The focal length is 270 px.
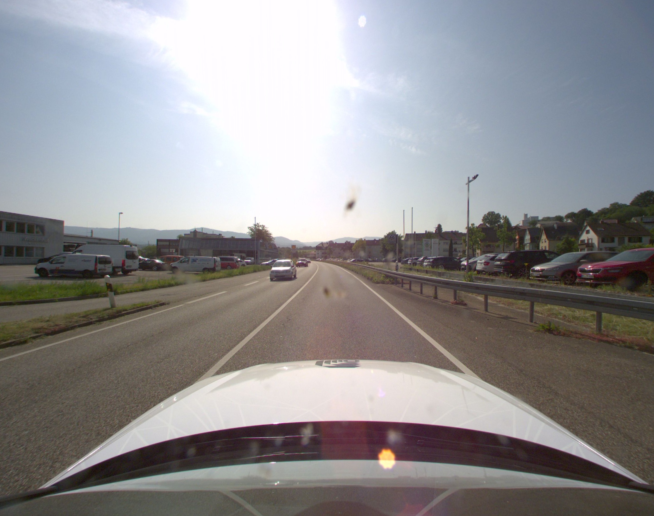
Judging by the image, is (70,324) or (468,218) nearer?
(70,324)

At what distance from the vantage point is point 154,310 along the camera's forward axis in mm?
8763

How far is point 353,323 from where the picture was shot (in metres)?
6.45

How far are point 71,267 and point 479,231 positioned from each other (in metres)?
82.3

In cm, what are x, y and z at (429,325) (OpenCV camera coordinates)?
(229, 148, 597)

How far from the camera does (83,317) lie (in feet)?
22.7

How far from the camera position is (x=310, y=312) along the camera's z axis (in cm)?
768

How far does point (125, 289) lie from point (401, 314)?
1445 centimetres

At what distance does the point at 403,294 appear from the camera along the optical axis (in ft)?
36.5

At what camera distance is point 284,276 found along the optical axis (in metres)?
20.8

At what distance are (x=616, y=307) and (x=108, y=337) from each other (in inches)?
387

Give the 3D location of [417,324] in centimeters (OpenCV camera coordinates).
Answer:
(206, 149, 607)

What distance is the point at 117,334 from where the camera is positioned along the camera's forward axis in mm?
5867

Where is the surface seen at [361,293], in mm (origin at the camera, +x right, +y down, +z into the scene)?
(1525, 1529, 11838)

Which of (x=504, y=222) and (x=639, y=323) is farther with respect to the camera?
(x=504, y=222)

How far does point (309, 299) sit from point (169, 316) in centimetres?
456

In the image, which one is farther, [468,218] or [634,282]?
[468,218]

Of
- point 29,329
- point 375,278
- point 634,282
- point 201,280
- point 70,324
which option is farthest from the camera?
point 201,280

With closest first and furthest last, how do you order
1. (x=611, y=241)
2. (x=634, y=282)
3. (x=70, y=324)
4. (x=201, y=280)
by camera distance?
(x=70, y=324)
(x=634, y=282)
(x=201, y=280)
(x=611, y=241)

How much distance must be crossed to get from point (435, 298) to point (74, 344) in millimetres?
10327

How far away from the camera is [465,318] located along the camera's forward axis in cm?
668

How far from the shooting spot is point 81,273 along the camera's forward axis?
20.5 metres

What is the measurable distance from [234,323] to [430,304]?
20.0ft
